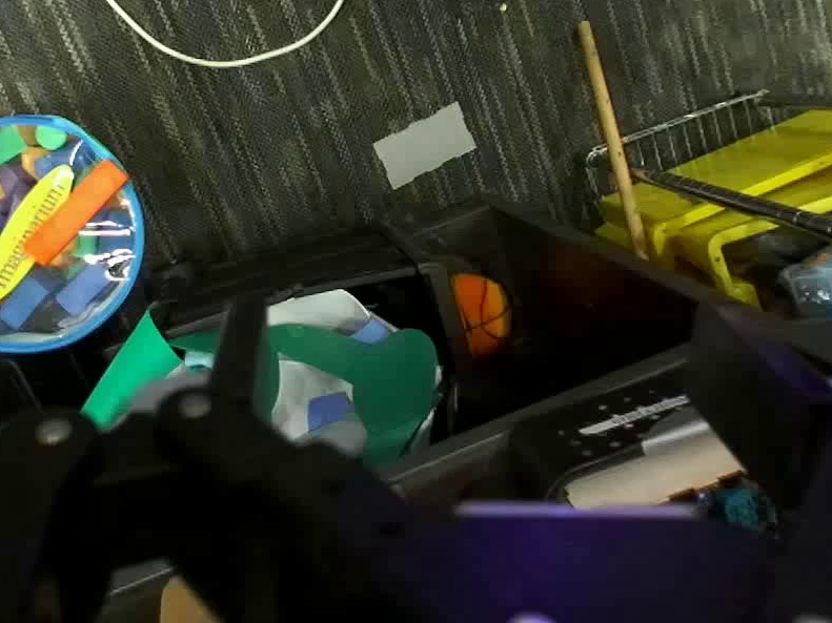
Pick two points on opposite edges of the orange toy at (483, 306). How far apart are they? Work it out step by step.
Real span ~ 12.7 cm
Edges: (475, 275), (495, 350)
Apparent span = sqrt((495 - 475)**2 + (350 - 275)**2) = 78 px
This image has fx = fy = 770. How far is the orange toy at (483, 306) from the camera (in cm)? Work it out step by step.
Depth = focal length * real span / apparent span = 770 * 12.7 / 78 = 125.4 cm
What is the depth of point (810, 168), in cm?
118.1
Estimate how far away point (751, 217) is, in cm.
108.8
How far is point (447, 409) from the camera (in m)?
0.906
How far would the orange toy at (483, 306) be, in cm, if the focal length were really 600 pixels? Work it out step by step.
Depth = focal length * real span / apparent span = 600 * 12.7 / 78 = 97.7 cm
